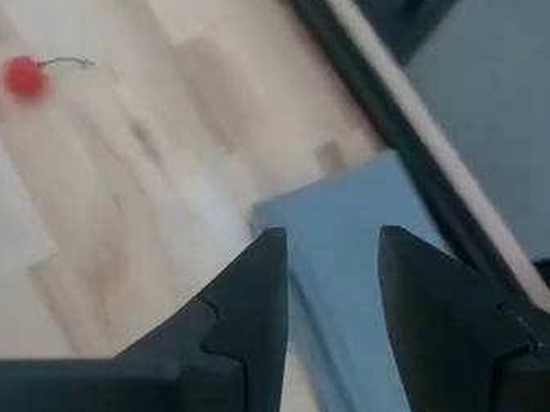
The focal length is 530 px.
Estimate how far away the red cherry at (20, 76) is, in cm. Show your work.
True span: about 2.8 cm
Opposite edges: (2, 76), (46, 76)
Span in the image = 46 - 2 = 44 px
Depth = focal length * true span / span in the image = 530 * 2.8 / 44 = 33.7 cm
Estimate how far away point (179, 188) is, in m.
0.36
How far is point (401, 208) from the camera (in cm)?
35.8
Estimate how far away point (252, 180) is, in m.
0.37
